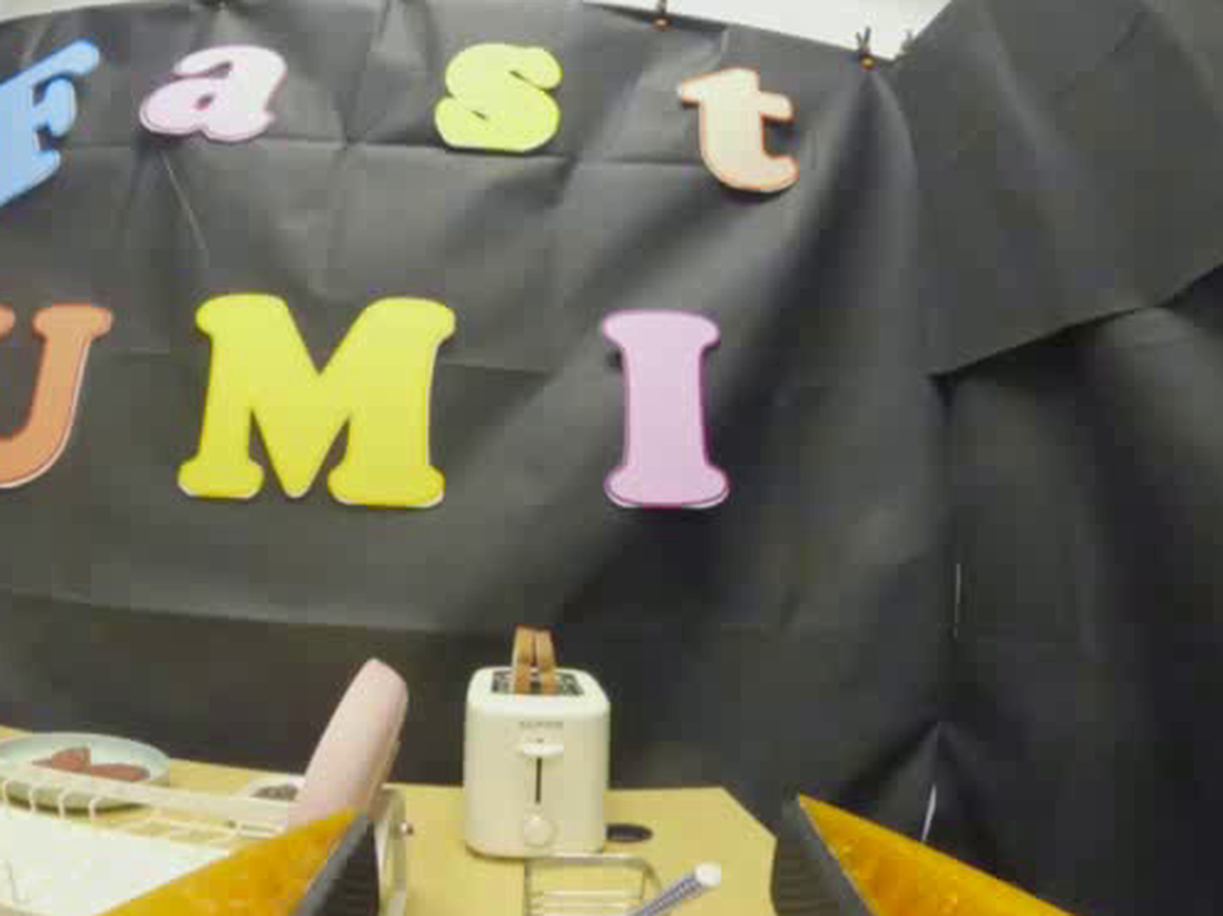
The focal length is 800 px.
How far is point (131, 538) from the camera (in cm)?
89.8
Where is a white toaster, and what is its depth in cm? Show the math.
Pixel: (535, 762)
Edges: (463, 760), (606, 765)
Span in pixels = sqrt((606 - 463)**2 + (765 - 760)**2) = 143 px
Physical span ~ 12.0 cm
Depth = focal length * physical span / span in pixels = 800 * 12.0 / 143 = 67.1 cm
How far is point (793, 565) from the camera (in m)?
1.039
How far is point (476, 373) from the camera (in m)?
0.998
